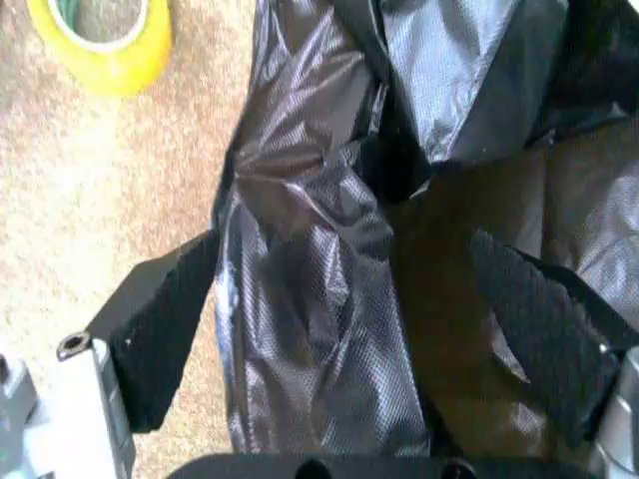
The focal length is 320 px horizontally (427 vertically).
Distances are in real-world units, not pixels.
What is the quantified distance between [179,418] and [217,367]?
0.171 ft

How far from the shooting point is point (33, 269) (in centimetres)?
32.5

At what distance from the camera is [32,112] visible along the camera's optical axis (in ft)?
1.110

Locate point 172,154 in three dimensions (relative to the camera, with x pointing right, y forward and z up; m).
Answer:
(-0.165, 0.367, 0.075)

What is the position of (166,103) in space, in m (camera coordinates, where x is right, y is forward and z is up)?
(-0.174, 0.369, 0.120)

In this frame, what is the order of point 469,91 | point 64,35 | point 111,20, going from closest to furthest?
point 469,91 → point 64,35 → point 111,20

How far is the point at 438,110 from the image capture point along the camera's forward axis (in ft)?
0.441

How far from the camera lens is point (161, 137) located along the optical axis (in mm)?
365

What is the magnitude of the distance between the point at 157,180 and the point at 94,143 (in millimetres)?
71

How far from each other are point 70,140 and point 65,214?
0.198ft

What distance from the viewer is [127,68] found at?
33.0 centimetres

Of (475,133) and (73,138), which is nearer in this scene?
(475,133)

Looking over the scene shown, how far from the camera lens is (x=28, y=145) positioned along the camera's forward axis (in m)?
0.335

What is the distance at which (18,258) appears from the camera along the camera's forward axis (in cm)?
32.2

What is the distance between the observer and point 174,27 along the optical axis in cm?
37.7

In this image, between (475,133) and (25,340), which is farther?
(25,340)

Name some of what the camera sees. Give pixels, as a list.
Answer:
- bag (310, 289)

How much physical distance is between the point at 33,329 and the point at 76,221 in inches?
3.48
